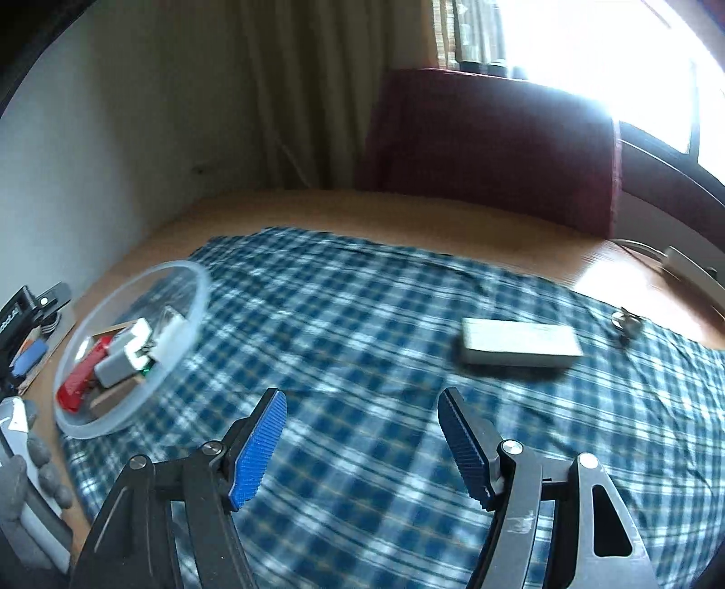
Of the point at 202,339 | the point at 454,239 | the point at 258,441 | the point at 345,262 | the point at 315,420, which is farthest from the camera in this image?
the point at 454,239

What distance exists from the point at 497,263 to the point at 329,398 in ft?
0.702

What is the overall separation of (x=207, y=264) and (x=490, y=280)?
0.337 metres

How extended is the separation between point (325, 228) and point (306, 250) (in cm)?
6.3

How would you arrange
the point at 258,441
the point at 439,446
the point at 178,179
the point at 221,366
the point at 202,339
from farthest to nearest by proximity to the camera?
1. the point at 178,179
2. the point at 202,339
3. the point at 221,366
4. the point at 439,446
5. the point at 258,441

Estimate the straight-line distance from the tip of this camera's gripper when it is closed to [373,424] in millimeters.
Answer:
36

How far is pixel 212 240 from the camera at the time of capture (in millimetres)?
378

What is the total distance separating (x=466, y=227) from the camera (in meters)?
0.327

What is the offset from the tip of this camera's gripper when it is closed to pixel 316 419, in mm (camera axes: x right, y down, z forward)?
(-30, 24, 31)

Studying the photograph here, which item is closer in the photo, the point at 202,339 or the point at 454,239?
the point at 202,339

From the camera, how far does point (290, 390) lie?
0.177 metres

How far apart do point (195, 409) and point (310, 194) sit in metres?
0.426

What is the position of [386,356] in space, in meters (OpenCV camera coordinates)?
(0.015, 0.025, 0.190)

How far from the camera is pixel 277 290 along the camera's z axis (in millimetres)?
258

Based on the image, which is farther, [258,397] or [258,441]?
[258,397]

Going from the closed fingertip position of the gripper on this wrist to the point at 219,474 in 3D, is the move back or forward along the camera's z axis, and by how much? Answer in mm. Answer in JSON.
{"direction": "back", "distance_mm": 65}

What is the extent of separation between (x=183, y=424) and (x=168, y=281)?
23.8cm

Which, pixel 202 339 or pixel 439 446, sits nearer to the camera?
pixel 439 446

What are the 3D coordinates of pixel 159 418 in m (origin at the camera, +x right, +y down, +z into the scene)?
(-0.157, 0.077, 0.162)

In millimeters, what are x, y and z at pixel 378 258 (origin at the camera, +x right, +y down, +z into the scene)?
(14, -61, 279)

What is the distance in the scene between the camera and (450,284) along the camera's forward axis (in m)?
0.239

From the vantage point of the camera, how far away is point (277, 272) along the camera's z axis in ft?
0.927

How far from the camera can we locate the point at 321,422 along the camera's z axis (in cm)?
15.9

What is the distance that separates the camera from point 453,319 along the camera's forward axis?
208mm

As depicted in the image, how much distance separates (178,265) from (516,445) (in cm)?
33.9

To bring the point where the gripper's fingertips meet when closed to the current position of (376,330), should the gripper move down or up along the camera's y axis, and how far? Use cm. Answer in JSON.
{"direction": "up", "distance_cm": 2.8}

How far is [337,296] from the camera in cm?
24.3
